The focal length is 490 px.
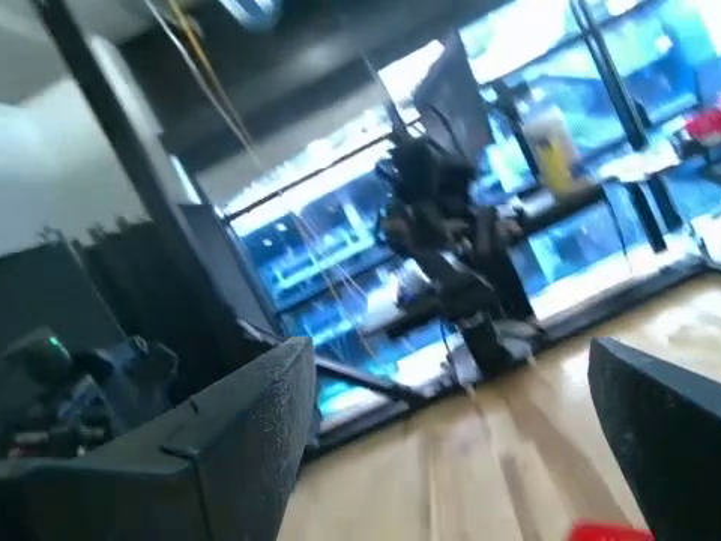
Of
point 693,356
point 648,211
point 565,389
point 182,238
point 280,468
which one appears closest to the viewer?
point 280,468

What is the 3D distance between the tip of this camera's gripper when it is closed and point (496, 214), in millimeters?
520

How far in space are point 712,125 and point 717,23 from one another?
0.834 metres

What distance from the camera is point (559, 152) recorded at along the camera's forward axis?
152.4 centimetres

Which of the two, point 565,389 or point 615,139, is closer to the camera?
point 565,389

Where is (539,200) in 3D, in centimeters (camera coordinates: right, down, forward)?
(59.8, -23.2, 157.3)

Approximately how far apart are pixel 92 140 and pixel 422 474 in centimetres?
292.8

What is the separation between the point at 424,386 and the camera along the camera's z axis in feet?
2.838

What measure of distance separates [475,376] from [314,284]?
111.19 inches

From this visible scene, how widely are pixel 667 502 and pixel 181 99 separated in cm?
384.7

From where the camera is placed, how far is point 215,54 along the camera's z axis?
3407 millimetres

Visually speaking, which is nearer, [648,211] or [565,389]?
[565,389]

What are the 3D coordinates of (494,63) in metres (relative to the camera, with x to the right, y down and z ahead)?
(0.942, -1.442, 3.330)

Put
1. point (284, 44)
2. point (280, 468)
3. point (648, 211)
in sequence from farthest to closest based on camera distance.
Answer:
point (284, 44), point (648, 211), point (280, 468)

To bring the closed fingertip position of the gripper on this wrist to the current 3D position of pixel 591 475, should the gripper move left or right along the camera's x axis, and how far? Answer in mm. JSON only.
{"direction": "right", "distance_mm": 206}

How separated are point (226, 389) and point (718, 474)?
7.5 cm

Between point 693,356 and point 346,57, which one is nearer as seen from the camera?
point 693,356

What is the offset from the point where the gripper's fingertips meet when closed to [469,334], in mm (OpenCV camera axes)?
(155, 84, 667)

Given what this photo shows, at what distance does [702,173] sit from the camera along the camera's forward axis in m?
2.956

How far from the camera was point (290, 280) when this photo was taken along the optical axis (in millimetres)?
3614

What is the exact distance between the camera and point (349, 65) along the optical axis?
331.9 cm

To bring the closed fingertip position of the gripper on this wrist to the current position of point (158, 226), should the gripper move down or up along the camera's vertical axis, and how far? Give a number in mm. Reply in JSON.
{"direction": "up", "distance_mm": 86}

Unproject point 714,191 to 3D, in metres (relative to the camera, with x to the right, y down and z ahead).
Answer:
(2.319, -0.519, 2.968)

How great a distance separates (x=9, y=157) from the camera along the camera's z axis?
274.7 cm

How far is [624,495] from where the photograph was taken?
0.414 meters

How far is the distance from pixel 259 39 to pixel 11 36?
1346 millimetres

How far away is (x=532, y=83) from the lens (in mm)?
3361
